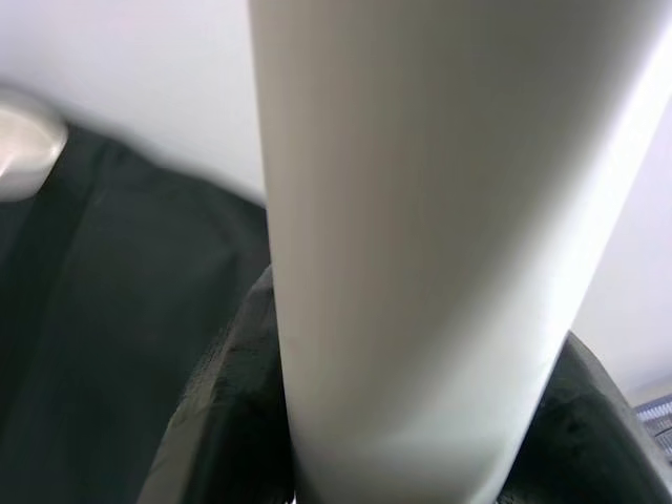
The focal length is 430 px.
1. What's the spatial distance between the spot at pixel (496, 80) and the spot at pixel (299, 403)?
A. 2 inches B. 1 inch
A
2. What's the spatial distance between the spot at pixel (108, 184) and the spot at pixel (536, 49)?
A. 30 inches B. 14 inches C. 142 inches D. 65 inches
B
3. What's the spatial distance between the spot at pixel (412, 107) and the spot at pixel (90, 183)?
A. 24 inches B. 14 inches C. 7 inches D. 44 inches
B
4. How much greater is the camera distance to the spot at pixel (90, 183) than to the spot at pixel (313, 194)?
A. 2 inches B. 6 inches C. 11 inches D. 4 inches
C
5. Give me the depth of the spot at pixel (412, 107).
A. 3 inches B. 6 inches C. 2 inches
C
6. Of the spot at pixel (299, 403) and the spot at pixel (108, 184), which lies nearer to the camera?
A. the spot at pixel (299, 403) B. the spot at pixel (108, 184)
A
